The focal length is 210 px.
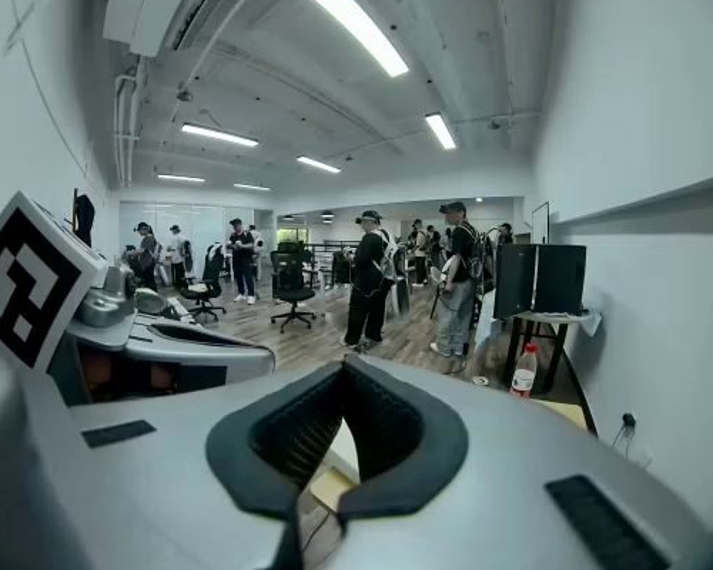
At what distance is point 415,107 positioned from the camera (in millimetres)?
2698

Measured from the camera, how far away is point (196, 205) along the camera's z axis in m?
4.805

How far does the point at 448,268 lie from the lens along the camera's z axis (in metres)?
2.133

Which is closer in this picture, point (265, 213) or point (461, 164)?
point (461, 164)

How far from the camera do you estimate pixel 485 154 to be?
362.0 centimetres

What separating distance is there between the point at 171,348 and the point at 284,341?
2.650 m

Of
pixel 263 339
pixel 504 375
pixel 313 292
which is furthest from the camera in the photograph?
pixel 313 292

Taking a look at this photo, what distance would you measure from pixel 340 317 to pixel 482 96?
3938 mm

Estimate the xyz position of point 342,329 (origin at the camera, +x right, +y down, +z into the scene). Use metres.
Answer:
(-0.181, 0.614, 2.938)

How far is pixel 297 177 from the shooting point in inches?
210.71

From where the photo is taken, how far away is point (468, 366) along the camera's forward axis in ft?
6.602

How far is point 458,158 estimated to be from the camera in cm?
395.7

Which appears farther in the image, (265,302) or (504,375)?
(265,302)

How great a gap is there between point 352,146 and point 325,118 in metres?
1.299

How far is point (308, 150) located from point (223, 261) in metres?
3.529

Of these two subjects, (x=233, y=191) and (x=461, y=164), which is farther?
(x=233, y=191)

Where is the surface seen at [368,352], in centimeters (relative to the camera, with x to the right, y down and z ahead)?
(13.5, 74.7, 236.7)

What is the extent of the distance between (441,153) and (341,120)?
2363 mm

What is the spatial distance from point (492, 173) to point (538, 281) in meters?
3.596

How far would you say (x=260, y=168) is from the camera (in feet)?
16.926

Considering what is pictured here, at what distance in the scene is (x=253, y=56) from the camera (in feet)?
4.653

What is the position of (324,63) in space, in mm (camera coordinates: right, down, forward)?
(-361, -2664, 1769)

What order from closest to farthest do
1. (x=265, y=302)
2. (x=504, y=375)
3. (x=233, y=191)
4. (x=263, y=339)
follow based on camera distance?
(x=504, y=375) → (x=263, y=339) → (x=265, y=302) → (x=233, y=191)
